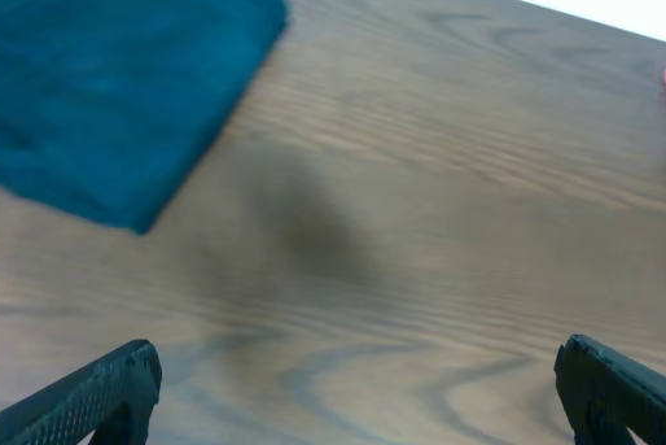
Prompt: For alignment with the navy cloth located at <99, 66>, what lateral step should the arm take? (in cm) Return JSON. Use signs: + is right.
Response: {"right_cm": -22.8}

Prompt: by how far is the navy cloth located at <99, 66> above or below the gripper axis in the wrist cam image
(in cm) Return JSON. Use signs: + is down.
Response: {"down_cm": -2.6}

Prompt: After going 23 cm forward, am I still short of the navy cloth located at <99, 66>? Return JSON.
Response: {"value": true}

